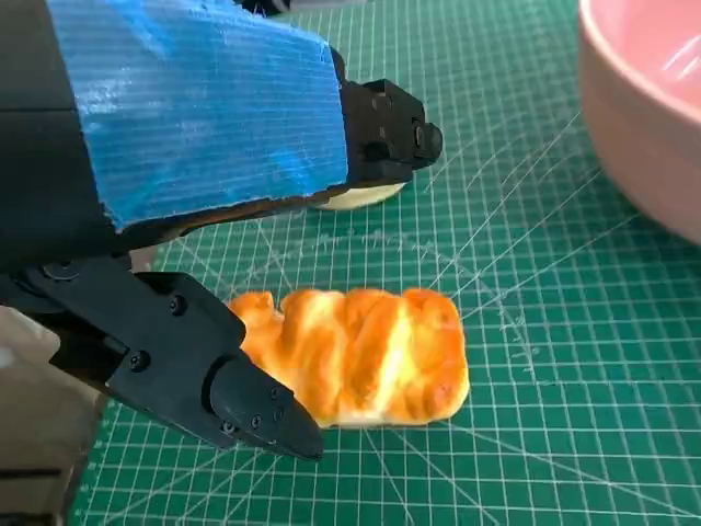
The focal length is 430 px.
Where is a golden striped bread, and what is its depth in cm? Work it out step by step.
Pixel: (362, 355)
Endpoints: (348, 292), (351, 426)
Span in the image = √((351 - 348)² + (426 - 292)²) = 134 px
Actual span ≈ 5.5 cm
Depth = focal length × actual span / span in the image = 430 × 5.5 / 134 = 17.6 cm
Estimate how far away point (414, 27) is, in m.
0.349
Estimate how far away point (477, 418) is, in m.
0.187
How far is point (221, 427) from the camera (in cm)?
9.1
